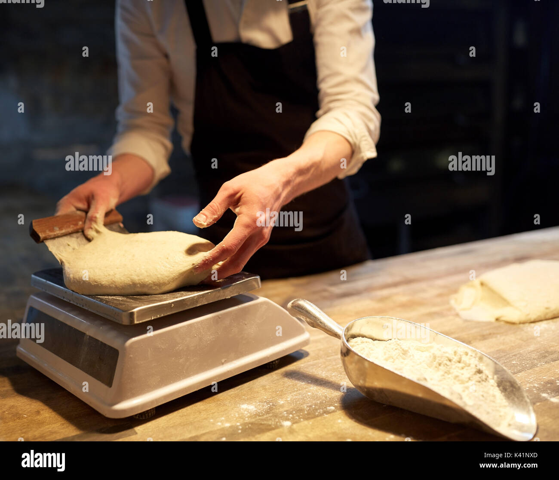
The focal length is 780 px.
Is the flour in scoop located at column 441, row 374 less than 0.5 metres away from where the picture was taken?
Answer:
nope
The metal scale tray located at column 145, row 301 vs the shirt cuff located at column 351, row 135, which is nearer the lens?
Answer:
The metal scale tray is in front.
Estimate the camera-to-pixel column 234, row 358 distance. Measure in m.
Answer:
Estimated at 1.02 metres.
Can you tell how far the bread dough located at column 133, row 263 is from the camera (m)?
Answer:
I'd estimate 1.02 metres.
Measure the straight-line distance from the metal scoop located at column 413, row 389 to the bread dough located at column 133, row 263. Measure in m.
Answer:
Looks like 0.40 metres.
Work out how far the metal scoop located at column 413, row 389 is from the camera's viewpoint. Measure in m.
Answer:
Its depth is about 0.89 metres.
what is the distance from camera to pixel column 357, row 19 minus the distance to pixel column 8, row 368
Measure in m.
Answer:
Something like 0.21 metres.
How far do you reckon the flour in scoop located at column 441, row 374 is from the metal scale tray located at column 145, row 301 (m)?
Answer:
~0.37 metres
